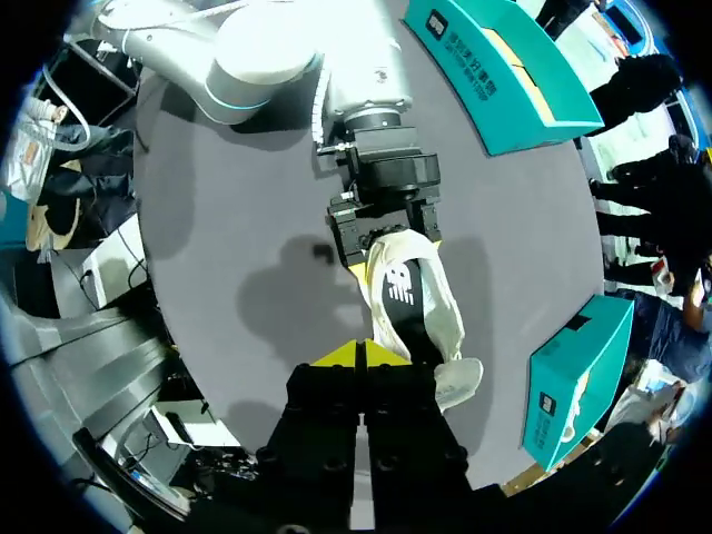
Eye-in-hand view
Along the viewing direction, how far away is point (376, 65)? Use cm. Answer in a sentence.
The distance between the lens and point (376, 65) is 17.2 centimetres.
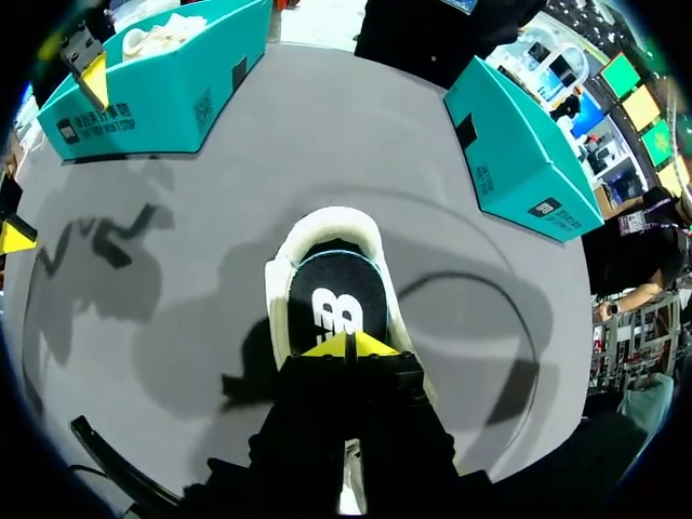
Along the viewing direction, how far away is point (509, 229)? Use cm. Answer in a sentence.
The distance between the lens and point (509, 229) is 32.5 centimetres.
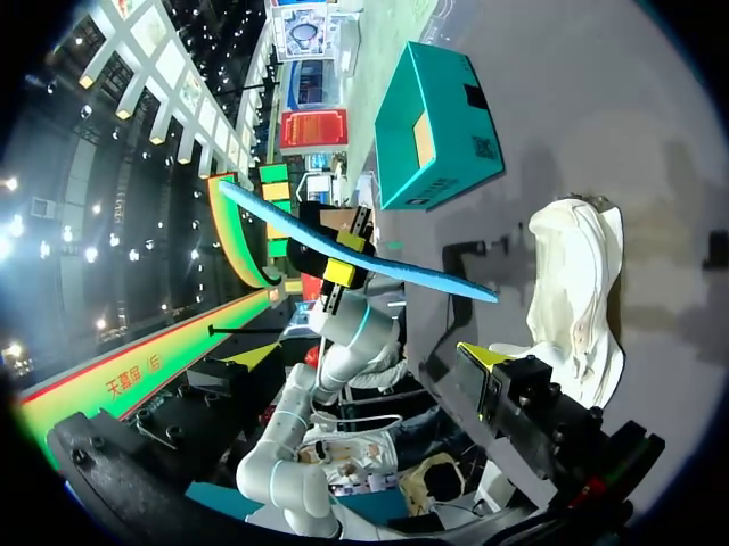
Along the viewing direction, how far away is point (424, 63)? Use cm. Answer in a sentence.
The distance between the lens and point (424, 63) is 33.0 centimetres.
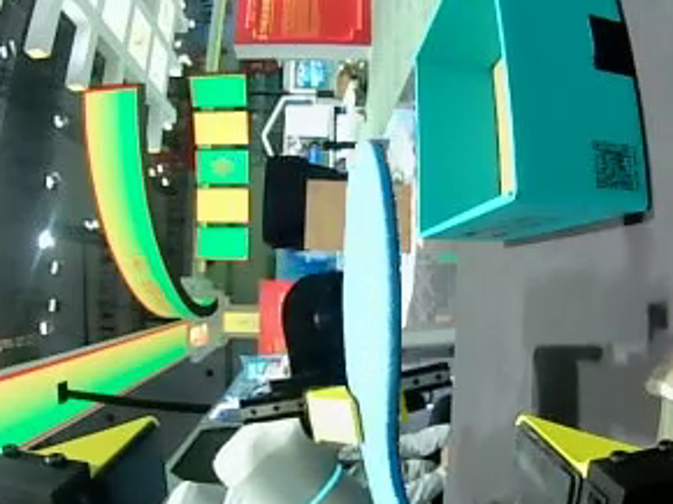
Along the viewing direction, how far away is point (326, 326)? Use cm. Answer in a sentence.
The distance between the lens and point (326, 326) is 32.3 centimetres.
